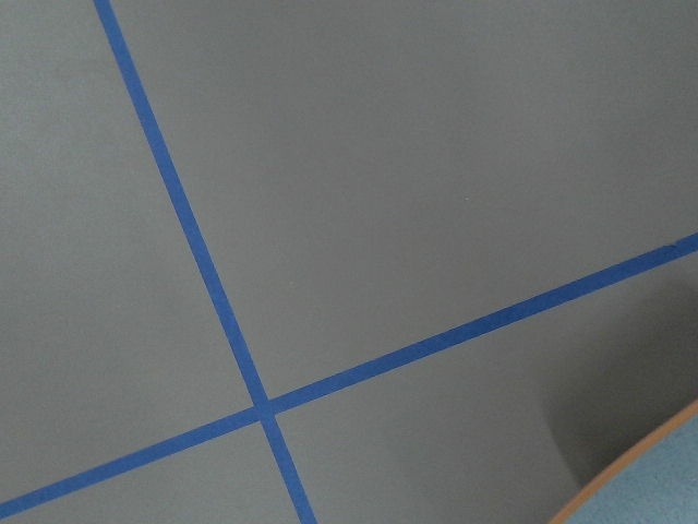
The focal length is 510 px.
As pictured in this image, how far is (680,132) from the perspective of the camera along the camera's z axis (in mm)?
298

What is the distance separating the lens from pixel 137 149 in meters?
0.328

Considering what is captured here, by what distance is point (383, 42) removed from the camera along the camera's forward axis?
0.312 metres

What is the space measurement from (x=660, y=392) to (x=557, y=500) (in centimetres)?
9.0

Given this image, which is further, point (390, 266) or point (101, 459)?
point (101, 459)

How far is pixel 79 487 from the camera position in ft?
1.112

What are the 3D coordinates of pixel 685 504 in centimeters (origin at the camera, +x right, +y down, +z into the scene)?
(17.0, 12.2, 25.4)

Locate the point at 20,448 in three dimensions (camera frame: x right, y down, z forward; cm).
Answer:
(-22.3, 12.5, 34.2)

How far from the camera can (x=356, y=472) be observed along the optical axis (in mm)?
321

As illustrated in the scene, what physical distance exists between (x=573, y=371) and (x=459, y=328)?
0.072m

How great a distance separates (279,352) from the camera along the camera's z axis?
1.062 feet

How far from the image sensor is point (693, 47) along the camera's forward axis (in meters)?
0.296

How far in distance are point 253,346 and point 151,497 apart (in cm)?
12.3

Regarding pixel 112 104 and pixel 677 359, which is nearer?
pixel 677 359

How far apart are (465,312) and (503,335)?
0.088ft

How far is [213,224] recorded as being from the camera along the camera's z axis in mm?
325

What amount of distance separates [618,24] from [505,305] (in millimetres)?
180

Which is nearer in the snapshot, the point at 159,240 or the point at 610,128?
the point at 610,128

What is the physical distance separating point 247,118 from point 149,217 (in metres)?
0.090

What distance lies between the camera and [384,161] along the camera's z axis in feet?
1.031

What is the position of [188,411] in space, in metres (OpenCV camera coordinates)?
(-0.105, 0.096, 0.330)
